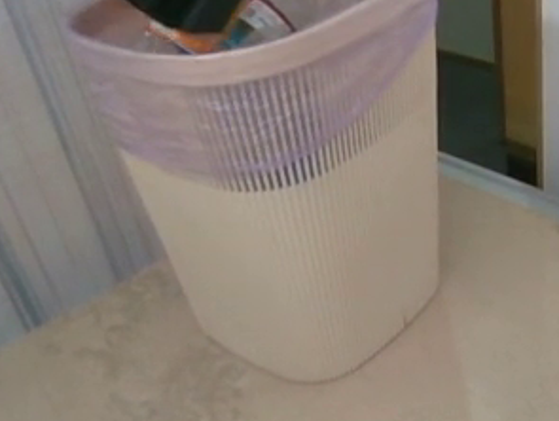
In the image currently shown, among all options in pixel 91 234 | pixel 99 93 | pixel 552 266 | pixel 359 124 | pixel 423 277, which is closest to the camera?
pixel 359 124

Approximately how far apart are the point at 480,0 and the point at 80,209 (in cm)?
204.4

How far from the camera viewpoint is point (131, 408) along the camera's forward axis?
644 millimetres

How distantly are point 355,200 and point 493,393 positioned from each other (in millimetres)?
192

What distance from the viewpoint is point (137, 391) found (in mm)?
662

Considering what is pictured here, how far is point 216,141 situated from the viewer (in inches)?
19.48

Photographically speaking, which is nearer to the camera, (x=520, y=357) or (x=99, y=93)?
(x=99, y=93)

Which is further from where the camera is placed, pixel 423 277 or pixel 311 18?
pixel 311 18

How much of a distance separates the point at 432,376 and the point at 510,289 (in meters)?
0.128

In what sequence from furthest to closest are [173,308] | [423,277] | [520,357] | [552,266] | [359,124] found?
[173,308], [552,266], [423,277], [520,357], [359,124]

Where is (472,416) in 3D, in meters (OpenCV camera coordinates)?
(0.148, 0.157, 0.559)

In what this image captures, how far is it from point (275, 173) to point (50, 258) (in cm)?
42.5

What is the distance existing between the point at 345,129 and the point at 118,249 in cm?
45.6

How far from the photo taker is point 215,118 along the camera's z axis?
1.583 ft

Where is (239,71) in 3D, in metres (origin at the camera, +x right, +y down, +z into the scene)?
(-0.024, -0.083, 0.454)

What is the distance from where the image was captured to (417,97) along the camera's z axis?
1.766 ft

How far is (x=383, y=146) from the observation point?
20.84 inches

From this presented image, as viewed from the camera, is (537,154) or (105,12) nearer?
(105,12)

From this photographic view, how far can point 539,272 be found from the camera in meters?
0.683

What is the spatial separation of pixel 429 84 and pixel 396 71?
0.053 metres

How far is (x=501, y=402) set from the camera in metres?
0.564

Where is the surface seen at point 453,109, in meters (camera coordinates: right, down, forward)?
(0.582, -0.337, 2.492)

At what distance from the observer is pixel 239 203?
1.738 ft
